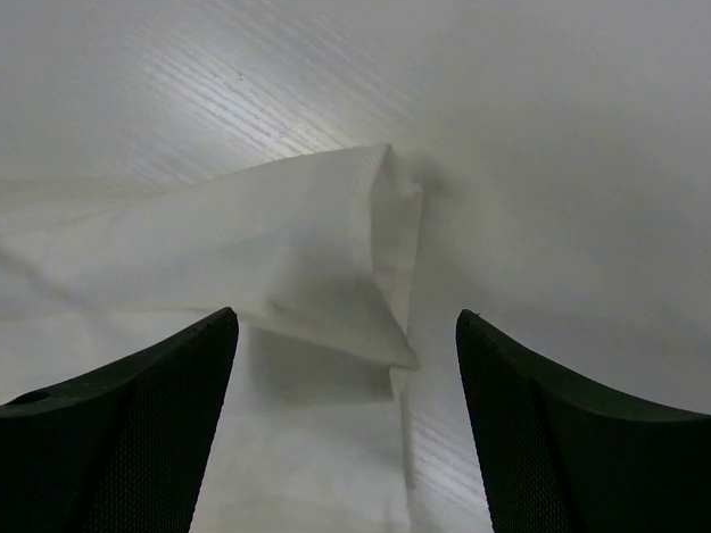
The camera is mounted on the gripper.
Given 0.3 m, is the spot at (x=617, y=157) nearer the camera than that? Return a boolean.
true
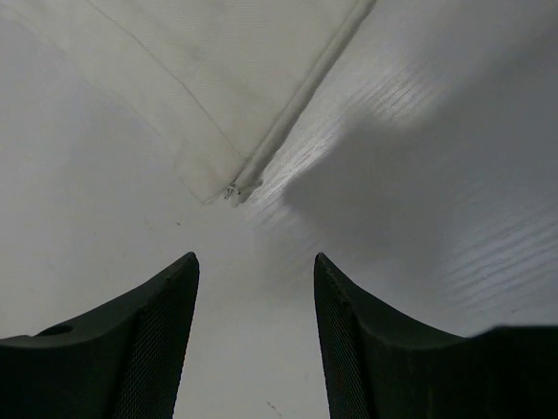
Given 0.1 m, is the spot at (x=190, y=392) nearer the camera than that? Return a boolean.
false
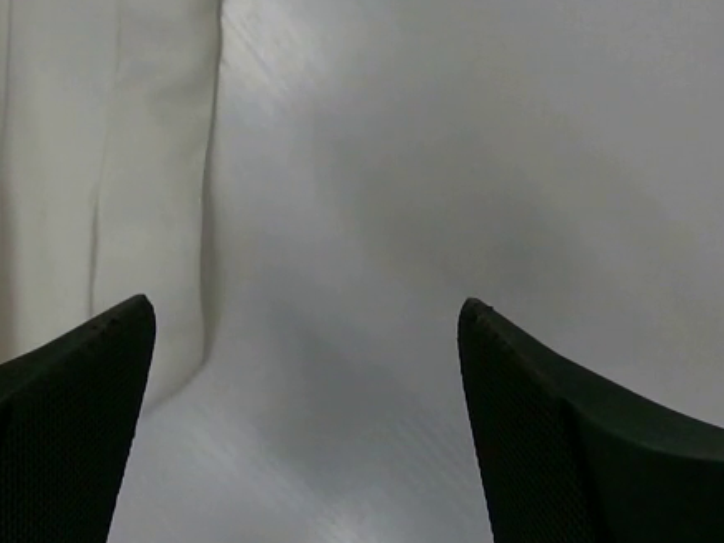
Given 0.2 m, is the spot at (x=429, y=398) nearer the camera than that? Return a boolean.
false
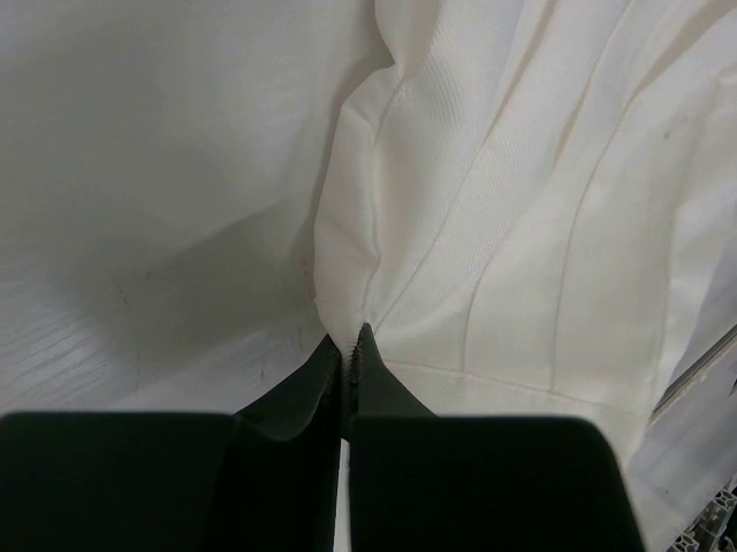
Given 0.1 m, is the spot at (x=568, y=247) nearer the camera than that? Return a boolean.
false
